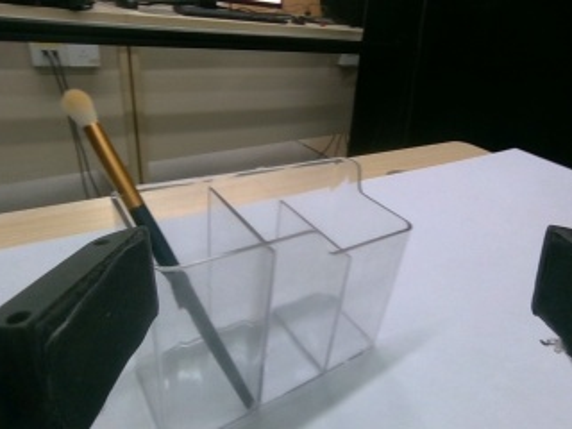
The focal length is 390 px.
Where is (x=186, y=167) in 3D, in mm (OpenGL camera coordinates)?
(-412, 198, -1646)

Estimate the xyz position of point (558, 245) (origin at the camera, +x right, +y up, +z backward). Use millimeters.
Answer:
(56, -6, -76)

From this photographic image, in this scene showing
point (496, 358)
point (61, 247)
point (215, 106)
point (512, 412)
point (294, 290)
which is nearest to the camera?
point (294, 290)

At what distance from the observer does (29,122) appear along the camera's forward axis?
3.905 feet

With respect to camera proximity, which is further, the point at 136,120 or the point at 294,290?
the point at 136,120

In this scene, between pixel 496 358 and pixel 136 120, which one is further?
pixel 136 120

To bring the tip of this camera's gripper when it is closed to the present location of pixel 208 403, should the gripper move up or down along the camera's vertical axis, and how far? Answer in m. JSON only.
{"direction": "down", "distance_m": 0.073}

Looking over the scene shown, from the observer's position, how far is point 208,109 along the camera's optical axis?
1.549m

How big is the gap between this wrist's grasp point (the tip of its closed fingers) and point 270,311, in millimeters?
59

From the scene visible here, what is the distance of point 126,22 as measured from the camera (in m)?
1.192

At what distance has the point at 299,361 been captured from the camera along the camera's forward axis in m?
0.190

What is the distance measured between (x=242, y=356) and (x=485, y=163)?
517mm

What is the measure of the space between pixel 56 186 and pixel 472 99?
151.9 centimetres

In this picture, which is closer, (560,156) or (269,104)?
(560,156)

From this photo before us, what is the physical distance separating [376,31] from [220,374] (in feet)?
4.666

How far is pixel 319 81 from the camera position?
181.6 cm

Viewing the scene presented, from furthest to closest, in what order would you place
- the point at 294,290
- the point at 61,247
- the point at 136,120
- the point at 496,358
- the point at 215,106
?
the point at 215,106 > the point at 136,120 > the point at 61,247 > the point at 496,358 > the point at 294,290

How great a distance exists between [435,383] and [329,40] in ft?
3.976

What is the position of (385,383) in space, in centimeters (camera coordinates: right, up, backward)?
(5.5, -9.4, -21.2)

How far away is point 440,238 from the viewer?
35.4cm

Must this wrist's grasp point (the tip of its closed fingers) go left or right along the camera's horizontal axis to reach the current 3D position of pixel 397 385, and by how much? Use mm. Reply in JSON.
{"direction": "right", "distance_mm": 47}

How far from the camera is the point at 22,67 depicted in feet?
3.670

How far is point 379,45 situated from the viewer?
1.343 metres

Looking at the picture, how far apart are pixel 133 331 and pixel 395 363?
185 millimetres

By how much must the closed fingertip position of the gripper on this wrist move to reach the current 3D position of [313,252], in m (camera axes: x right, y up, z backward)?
(-0.004, -0.008, -0.043)

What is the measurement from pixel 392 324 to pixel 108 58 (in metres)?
1.297

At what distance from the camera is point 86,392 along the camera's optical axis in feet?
0.215
